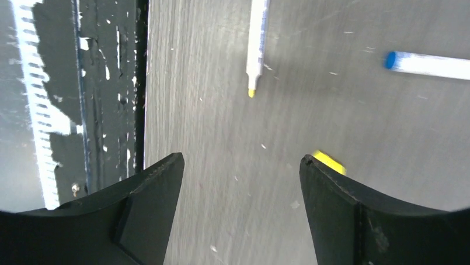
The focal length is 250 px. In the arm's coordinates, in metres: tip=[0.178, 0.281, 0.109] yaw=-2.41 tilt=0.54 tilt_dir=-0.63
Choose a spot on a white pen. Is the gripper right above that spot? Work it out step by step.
White pen: at (258, 26)
Going straight down, the gripper lands at: (253, 111)
Gap right in the picture ≈ 0.004 m
Gap up in the picture ≈ 0.076 m
Picture right, in the arm's axes = (cos(yaw), sin(yaw)) = (cos(-2.41), sin(-2.41)) = (-0.744, -0.668)
Picture up, in the arm's axes = (-sin(yaw), cos(yaw)) = (0.668, -0.744)
Move = gap right * picture right + gap up * picture up = 0.004 * (-0.744, -0.668) + 0.076 * (0.668, -0.744) = (0.048, -0.059) m
New position = tip + move = (0.178, 0.281) + (0.048, -0.059) = (0.226, 0.222) m
Length of the move = sqrt(0.048^2 + (-0.059)^2) = 0.076 m
Lined up (within 0.02 m)? 0.076 >= 0.02, so no
